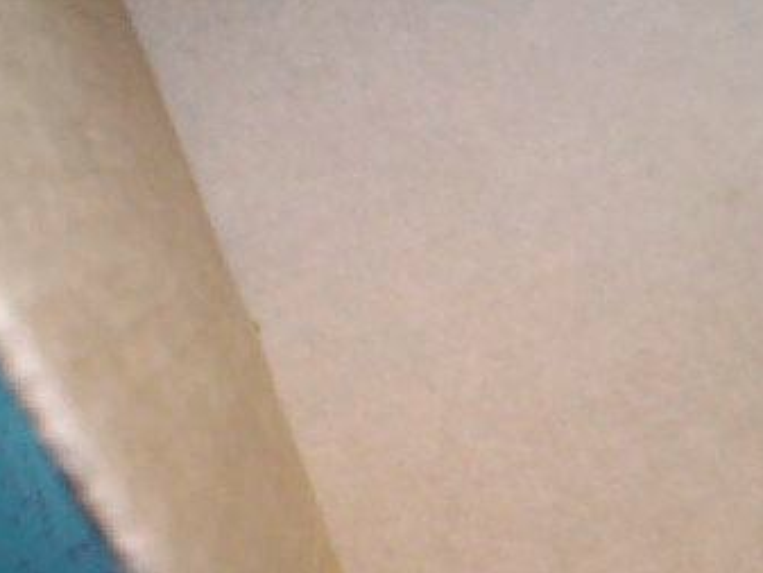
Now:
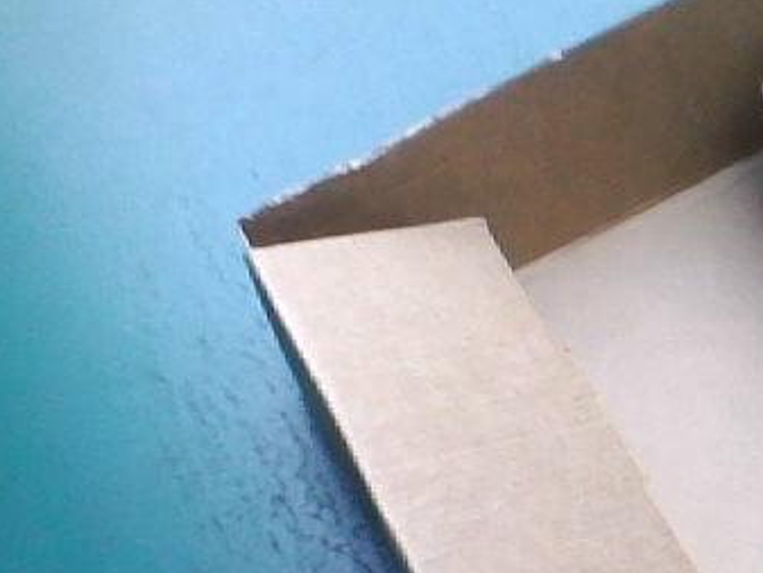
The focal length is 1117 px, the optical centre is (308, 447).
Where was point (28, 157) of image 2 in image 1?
out of view
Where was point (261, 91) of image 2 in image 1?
out of view
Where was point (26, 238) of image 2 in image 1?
out of view
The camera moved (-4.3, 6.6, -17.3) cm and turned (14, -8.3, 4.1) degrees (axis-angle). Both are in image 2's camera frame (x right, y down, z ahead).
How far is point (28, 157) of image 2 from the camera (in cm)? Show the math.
Same point in image 1: out of view, so can't triangulate
Depth by eye ≈ 54.7 cm
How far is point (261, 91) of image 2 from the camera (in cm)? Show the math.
Same point in image 1: out of view, so can't triangulate
Depth by eye ≈ 53.6 cm
